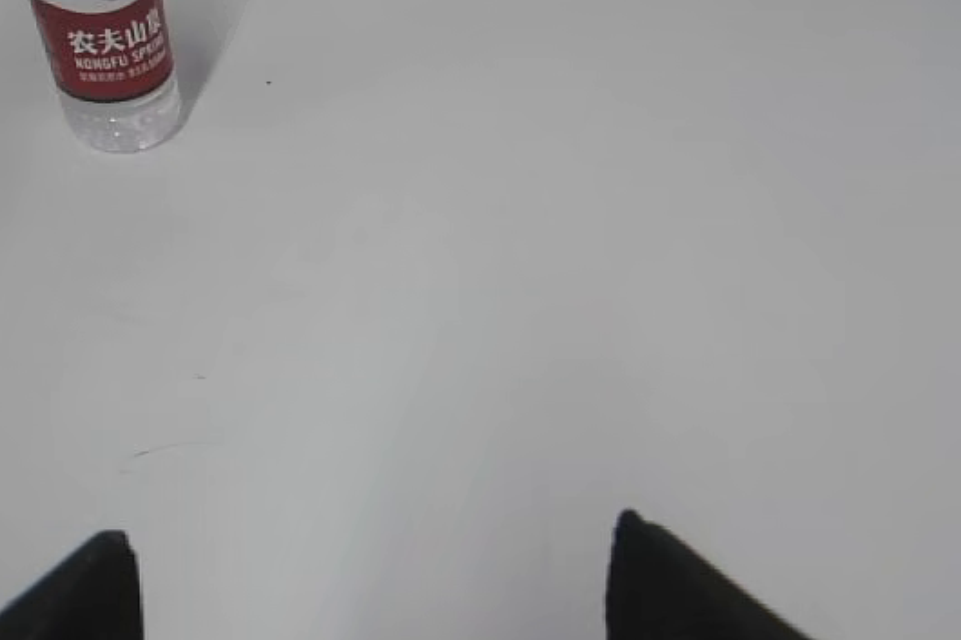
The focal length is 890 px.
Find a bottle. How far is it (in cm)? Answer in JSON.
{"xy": [109, 40], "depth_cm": 42.8}
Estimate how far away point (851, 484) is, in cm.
36.8
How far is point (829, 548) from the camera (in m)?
0.352
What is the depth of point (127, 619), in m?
0.112
